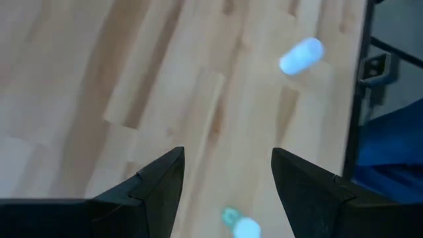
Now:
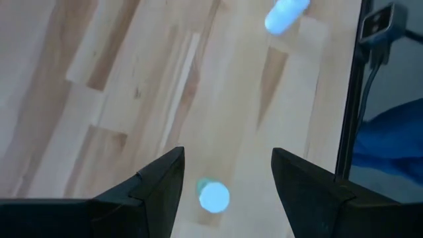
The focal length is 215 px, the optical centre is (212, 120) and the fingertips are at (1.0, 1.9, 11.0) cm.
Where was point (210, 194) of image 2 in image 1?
[244, 230]
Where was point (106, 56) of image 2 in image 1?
[139, 97]
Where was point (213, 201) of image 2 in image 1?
[247, 235]
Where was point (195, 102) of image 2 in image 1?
[221, 139]
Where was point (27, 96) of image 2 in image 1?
[69, 136]
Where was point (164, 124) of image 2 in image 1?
[193, 159]
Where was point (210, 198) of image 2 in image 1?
[244, 234]
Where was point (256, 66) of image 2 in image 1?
[273, 104]
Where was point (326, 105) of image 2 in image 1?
[330, 137]
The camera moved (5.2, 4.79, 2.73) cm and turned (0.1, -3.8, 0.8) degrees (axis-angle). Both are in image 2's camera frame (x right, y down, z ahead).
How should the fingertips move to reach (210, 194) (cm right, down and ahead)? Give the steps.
Same point in image 1: (244, 230)
Lens distortion: small
Without the rotation = (244, 230) rotated by (-0.1, 3.8, -0.8) degrees = (260, 231)
Parallax in x = 260 − 210 = 50 px
Pixels from centre = 260 − 212 = 48 px
Depth = (focal length × move right − pixels from centre × move ahead) ÷ parallax = (215 × 5.2 − 48 × 2.73) ÷ 50 = (1118 − 131.04) ÷ 50 = 986.96 ÷ 50 = 19.7 cm
Right of the camera = (x − centre x) × depth ÷ focal length = (210 − 212) × 19.7 ÷ 215 = -0.2 cm
Down from the camera = (y − centre y) × depth ÷ focal length = (194 − 120) × 19.7 ÷ 215 = 6.8 cm
From the fingertips = (right, down, depth) − fingertips = (-0.2, 6.8, 19.7) − (1.0, 1.9, 11.0) = (-1.2, 4.9, 8.7) cm
Between the fingers? no
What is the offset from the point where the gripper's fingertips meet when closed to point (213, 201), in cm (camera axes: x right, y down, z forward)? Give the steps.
Same point in image 1: (247, 235)
Lens distortion: small
Without the rotation = (247, 235) rotated by (-0.1, 3.8, -0.8) degrees = (263, 236)
Parallax in x = 263 − 213 = 50 px
Pixels from centre = 263 − 212 = 51 px
Depth = (focal length × move right − pixels from centre × move ahead) ÷ parallax = (215 × 5.2 − 51 × 2.73) ÷ 50 = (1118 − 139.23) ÷ 50 = 978.77 ÷ 50 = 19.6 cm
Right of the camera = (x − centre x) × depth ÷ focal length = (213 − 212) × 19.6 ÷ 215 = 0.1 cm
Down from the camera = (y − centre y) × depth ÷ focal length = (201 − 120) × 19.6 ÷ 215 = 7.4 cm
From the fingertips = (right, down, depth) − fingertips = (0.1, 7.4, 19.6) − (1.0, 1.9, 11.0) = (-0.9, 5.5, 8.6) cm
Between the fingers? no
